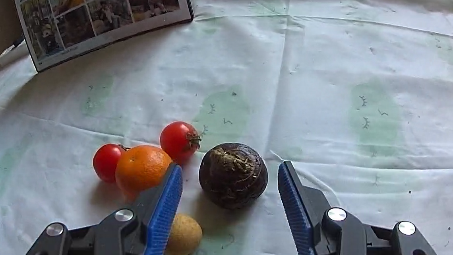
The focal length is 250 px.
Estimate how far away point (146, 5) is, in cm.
29.9
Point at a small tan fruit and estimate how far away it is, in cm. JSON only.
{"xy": [184, 236], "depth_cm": 11.6}
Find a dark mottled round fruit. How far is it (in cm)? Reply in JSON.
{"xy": [233, 174], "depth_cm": 12.9}
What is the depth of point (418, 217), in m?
0.106
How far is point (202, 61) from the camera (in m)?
0.244
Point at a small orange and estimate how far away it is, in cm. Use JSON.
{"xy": [143, 165], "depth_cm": 13.7}
